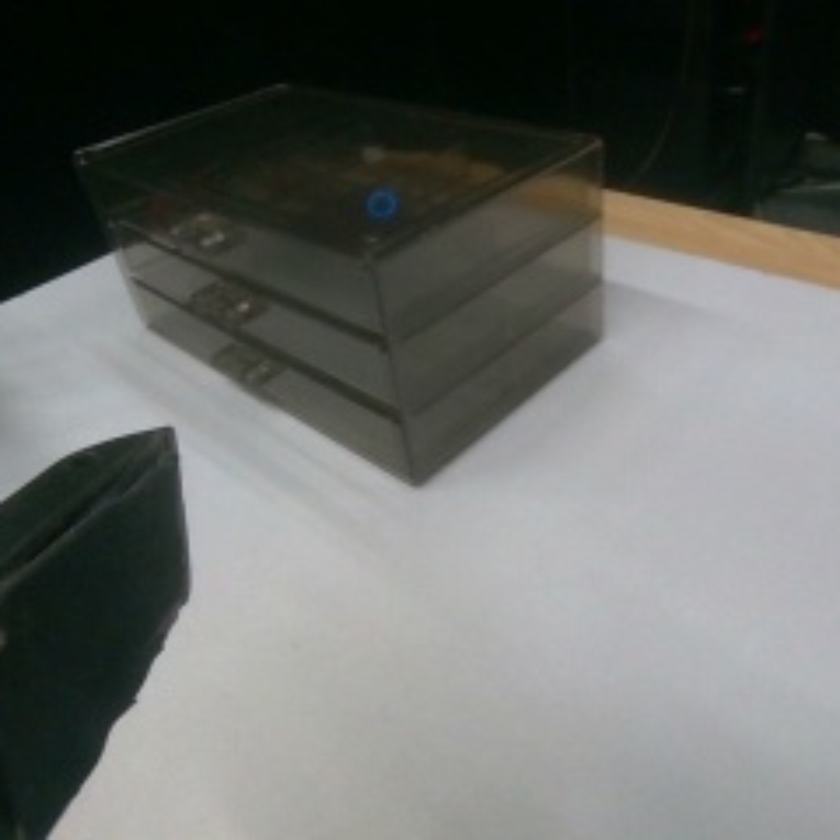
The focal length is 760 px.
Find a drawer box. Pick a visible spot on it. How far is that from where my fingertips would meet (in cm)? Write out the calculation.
Where the fingertips would meet: pixel (528, 464), depth ≈ 11.2 cm
Drawer box: pixel (351, 253), depth ≈ 25.8 cm
Ahead = object depth − fingertip depth = 25.8 − 11.2 = 14.6 cm
Right of the fingertips ≈ -4.8 cm
Down from the fingertips ≈ -6.3 cm
Straight-line distance = √(ahead² + right² + down²) = √(14.6² + (-4.8)² + (-6.3)²) = 16.6 cm
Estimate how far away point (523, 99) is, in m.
1.45
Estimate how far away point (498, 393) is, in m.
0.33
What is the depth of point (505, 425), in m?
0.34
